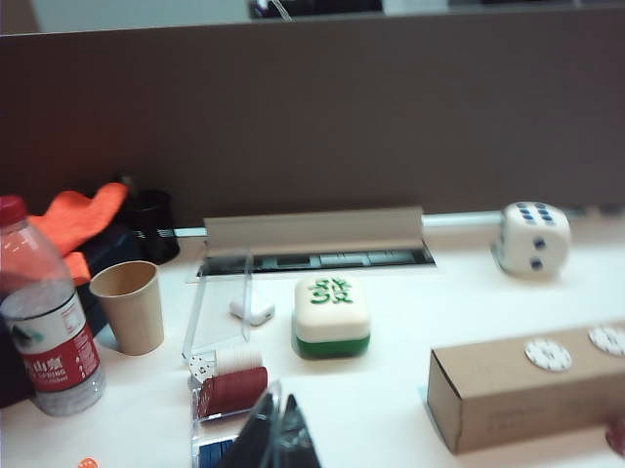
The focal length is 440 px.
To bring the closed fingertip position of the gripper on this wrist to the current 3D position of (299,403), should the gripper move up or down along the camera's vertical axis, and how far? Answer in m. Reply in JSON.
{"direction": "down", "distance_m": 0.135}

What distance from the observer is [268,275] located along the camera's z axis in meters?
0.683

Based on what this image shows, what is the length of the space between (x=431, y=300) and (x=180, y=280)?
373mm

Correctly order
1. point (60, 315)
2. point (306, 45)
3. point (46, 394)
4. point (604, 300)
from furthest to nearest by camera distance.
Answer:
1. point (306, 45)
2. point (604, 300)
3. point (46, 394)
4. point (60, 315)

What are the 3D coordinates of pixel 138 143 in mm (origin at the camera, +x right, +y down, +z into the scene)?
(-291, -146, 710)

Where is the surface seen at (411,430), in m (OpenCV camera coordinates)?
(0.086, 0.186, 0.424)

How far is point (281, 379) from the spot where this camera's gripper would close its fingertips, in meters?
0.414

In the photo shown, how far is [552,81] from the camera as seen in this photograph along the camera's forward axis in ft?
2.254

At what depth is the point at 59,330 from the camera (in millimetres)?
411

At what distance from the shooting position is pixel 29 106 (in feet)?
2.201

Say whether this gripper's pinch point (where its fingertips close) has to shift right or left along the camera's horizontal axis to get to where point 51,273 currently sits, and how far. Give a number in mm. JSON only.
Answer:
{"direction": "left", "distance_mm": 233}

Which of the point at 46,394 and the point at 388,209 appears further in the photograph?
the point at 388,209

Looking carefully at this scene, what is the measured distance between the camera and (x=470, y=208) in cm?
79.4

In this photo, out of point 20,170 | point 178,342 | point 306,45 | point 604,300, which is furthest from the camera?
point 20,170

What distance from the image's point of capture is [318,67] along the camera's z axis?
66.4 centimetres

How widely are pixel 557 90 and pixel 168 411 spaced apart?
2.313 ft

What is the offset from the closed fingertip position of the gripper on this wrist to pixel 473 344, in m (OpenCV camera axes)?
(0.156, 0.068, 0.334)

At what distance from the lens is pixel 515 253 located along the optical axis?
64.1 centimetres

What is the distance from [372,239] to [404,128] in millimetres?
192

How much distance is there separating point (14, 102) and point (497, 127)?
74.8 centimetres

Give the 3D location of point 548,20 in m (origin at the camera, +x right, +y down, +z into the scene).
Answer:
(0.330, -0.311, 0.645)

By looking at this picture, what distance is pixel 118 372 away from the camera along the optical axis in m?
0.506

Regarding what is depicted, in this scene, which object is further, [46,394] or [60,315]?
[46,394]

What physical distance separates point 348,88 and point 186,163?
289 millimetres

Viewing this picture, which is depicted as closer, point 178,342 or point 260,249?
point 178,342

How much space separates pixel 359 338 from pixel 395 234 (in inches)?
11.86

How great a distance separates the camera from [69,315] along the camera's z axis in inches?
16.48
